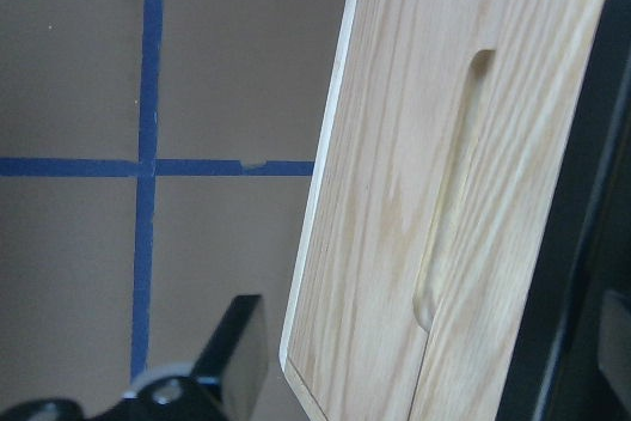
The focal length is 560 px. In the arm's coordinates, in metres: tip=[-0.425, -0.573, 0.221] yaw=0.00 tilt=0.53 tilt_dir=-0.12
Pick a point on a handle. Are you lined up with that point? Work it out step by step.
Handle: pixel (622, 188)
Going straight down, the gripper lands at: (238, 155)
Gap right in the picture: about 0.035 m
Gap up in the picture: about 0.039 m (measured parallel to the ground, though from here the point appears below the landing spot)
Picture right, in the arm's axes = (cos(yaw), sin(yaw)) = (cos(0.00), sin(0.00)) = (1.000, 0.000)
Picture up, in the arm's axes = (-sin(yaw), cos(yaw)) = (0.000, 1.000)
Move = gap right * picture right + gap up * picture up = 0.035 * (1.000, 0.000) + 0.039 * (0.000, 1.000) = (0.035, 0.039) m
Goal = tip + move = (-0.425, -0.573) + (0.035, 0.039) = (-0.390, -0.534) m
Length of the move = sqrt(0.035^2 + 0.039^2) = 0.052 m
Lined up (within 0.02 m)? 0.052 >= 0.02, so no
